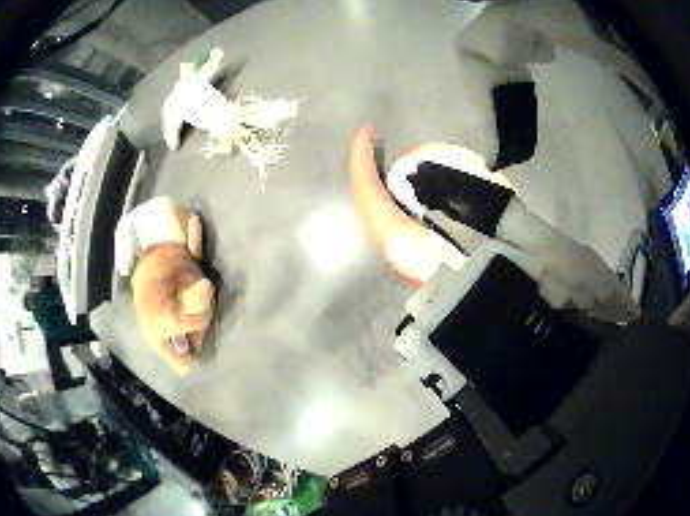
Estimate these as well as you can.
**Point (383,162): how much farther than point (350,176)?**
Around 0.026m deeper.

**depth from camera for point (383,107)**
Roughly 0.192m from the viewpoint.

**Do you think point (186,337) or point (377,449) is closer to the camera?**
Point (377,449) is closer to the camera.

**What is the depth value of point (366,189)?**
Around 0.153m.

